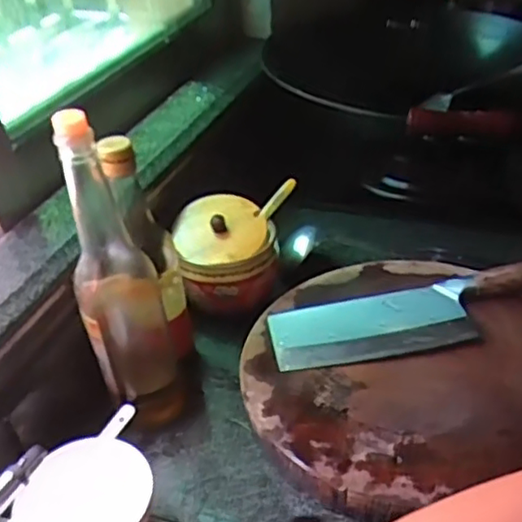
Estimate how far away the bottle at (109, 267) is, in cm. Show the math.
Edge pixels: (69, 109), (153, 427)
Actual size ≈ 29.1 cm
Size in pixels = sqrt((153 - 69)^2 + (427 - 109)^2) = 329 px
Focal length ≈ 640 px
Depth = focal length * actual size / size in pixels = 640 * 29.1 / 329 = 56.6 cm
